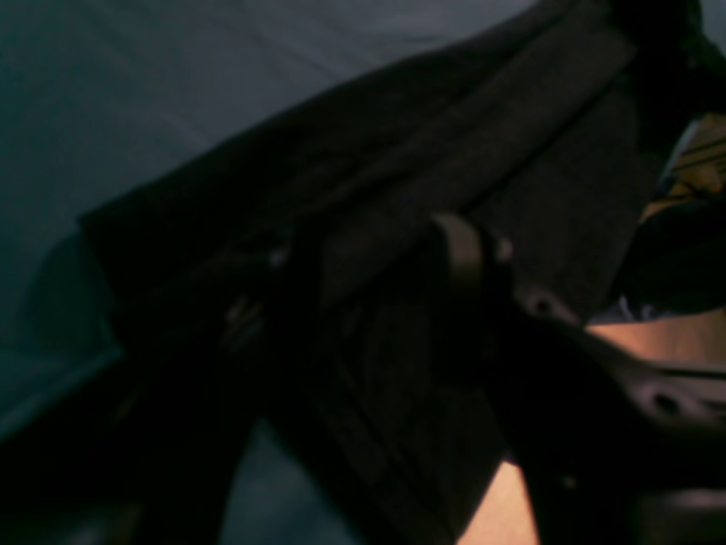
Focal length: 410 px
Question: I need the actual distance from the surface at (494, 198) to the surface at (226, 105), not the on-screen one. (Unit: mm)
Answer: Roughly 180 millimeters

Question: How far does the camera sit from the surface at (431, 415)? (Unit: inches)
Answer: Roughly 9.3 inches

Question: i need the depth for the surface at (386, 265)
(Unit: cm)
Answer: Roughly 23.0 centimeters

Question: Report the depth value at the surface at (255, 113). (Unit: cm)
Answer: Roughly 20.8 centimeters

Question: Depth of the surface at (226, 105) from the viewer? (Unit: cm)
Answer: Roughly 20.2 centimeters

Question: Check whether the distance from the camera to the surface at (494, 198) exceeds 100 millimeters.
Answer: Yep

